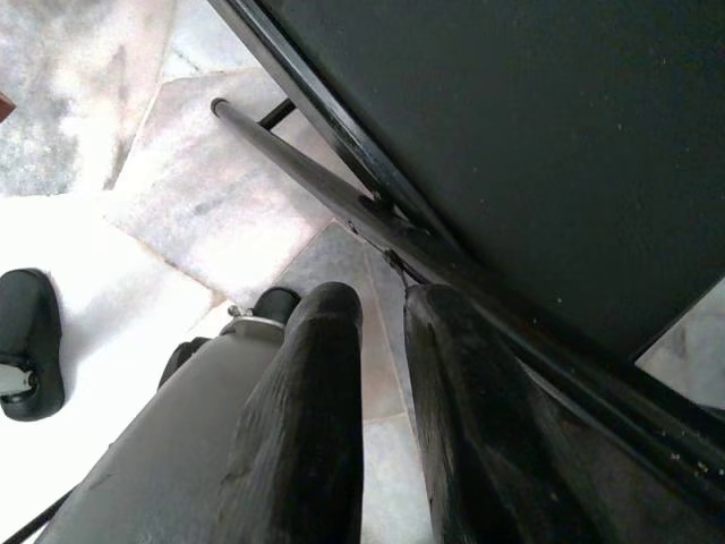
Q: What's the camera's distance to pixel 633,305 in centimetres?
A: 24.8cm
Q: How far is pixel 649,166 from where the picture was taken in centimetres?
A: 24.2cm
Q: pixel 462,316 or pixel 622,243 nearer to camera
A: Pixel 462,316
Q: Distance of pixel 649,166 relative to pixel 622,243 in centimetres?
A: 4.3cm
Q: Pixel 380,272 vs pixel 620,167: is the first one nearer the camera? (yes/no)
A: No
